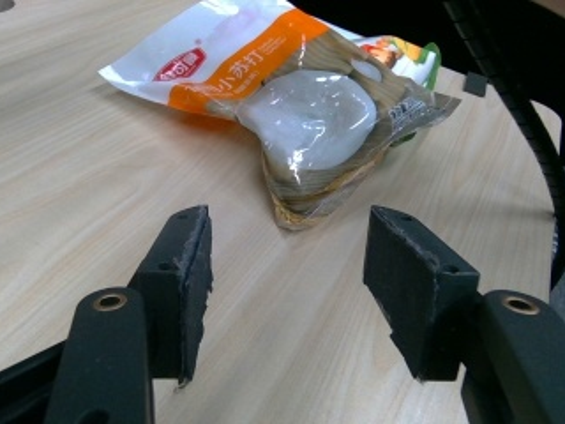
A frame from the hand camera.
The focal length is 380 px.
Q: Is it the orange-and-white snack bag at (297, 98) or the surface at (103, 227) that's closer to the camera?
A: The surface at (103, 227).
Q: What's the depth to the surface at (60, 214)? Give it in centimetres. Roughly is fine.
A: Around 20 cm.
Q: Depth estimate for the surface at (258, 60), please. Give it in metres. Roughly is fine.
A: Around 0.28 m.
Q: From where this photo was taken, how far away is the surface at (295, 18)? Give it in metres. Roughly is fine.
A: Around 0.30 m.
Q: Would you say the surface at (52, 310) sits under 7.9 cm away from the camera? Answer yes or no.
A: No.
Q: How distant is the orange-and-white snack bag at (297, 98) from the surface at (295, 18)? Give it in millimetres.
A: Around 91 mm.
